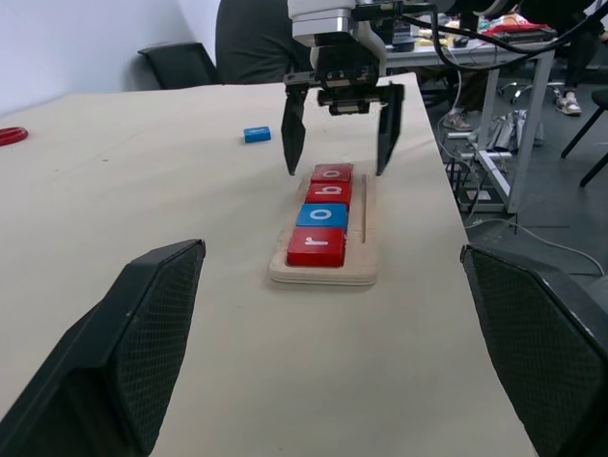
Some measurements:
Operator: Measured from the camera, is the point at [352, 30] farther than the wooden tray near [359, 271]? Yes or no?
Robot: yes
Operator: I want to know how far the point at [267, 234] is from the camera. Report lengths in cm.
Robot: 28.3
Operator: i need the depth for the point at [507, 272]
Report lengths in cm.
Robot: 8.1
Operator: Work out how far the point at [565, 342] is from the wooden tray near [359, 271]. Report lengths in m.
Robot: 0.145
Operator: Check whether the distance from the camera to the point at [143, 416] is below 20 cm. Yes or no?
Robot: yes
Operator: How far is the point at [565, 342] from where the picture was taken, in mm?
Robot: 63
